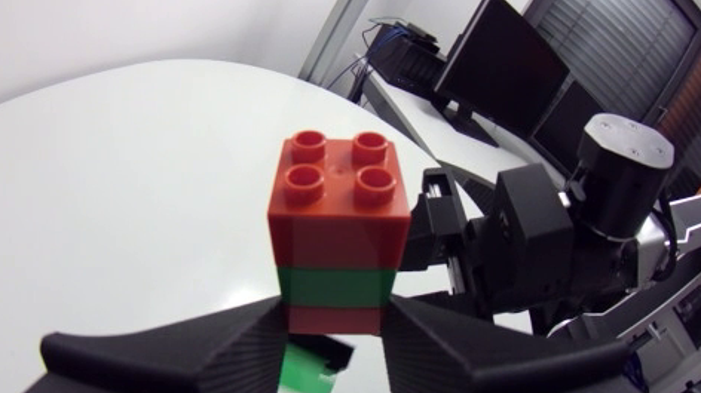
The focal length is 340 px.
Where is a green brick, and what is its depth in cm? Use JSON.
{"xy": [336, 288], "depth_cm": 9.0}
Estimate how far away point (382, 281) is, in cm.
8.7
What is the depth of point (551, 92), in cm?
126.4
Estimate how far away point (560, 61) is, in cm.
113.6
